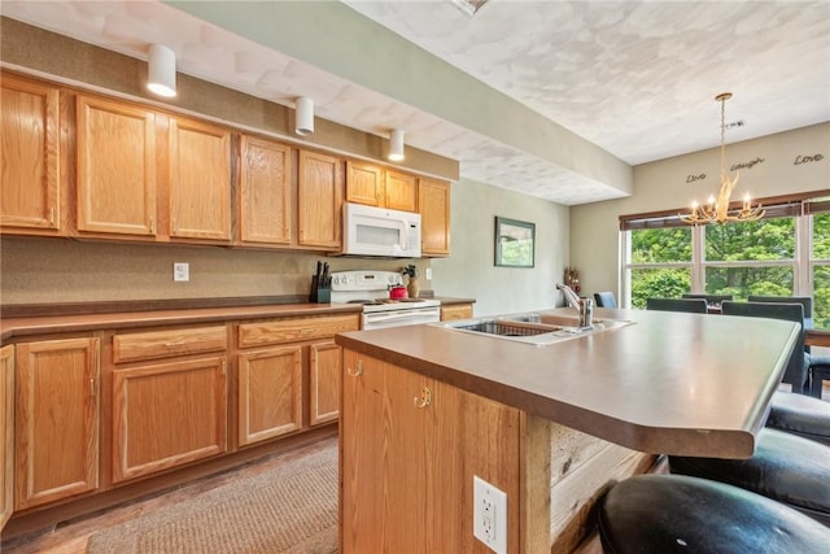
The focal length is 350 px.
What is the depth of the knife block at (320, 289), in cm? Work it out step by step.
Edges: (322, 276), (322, 303)
Real span ≈ 22.6 cm
Span in the image = 303 − 276 = 27 px
Distance = focal length × real span ÷ span in the image = 350 × 22.6 ÷ 27 = 293.0 cm
